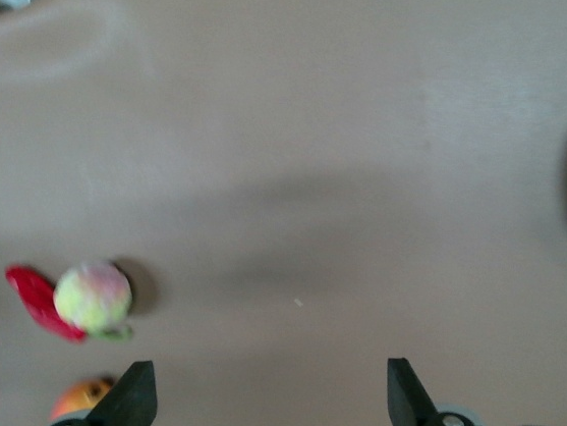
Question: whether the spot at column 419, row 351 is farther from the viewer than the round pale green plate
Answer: I can't tell, because I don't see any round pale green plate.

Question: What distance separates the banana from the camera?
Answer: I can't answer that: there isn't a banana in the photo.

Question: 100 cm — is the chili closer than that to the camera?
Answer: yes

